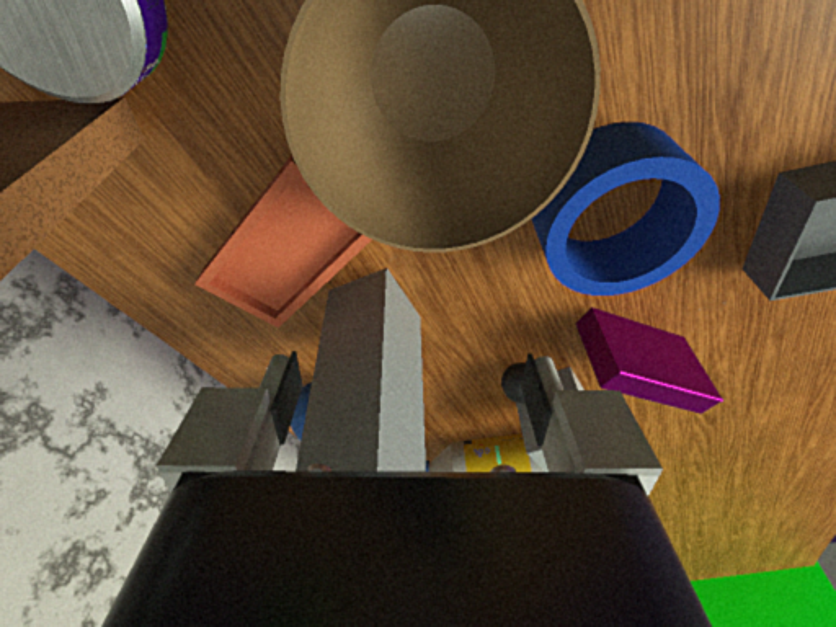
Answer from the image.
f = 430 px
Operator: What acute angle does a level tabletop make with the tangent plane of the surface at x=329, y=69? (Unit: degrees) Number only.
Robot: 59
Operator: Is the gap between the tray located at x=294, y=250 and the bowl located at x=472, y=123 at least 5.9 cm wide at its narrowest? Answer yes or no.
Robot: no
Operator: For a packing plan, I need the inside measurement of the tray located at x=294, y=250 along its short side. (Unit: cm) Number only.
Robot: 5.6
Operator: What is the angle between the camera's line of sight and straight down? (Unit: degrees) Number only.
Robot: 45
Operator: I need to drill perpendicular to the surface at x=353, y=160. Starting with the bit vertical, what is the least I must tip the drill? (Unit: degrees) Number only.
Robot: 61
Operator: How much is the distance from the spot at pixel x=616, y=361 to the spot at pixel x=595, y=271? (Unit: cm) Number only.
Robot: 8.0
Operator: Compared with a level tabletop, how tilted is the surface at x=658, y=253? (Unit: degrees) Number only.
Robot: 89
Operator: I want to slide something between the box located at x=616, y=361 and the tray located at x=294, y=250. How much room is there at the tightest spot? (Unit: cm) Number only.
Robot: 19.8
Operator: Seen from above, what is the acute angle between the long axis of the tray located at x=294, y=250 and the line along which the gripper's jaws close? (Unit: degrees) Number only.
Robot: 47
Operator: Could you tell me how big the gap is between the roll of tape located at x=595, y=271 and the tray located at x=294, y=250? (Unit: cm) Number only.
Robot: 10.3
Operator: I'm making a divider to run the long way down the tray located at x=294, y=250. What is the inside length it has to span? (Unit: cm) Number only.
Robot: 11.8
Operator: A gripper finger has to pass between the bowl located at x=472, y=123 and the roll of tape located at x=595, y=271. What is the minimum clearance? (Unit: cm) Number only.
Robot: 2.4
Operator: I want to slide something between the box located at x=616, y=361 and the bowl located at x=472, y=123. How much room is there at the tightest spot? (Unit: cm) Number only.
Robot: 16.1
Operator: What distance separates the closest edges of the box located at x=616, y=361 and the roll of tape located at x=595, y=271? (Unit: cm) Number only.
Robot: 6.0
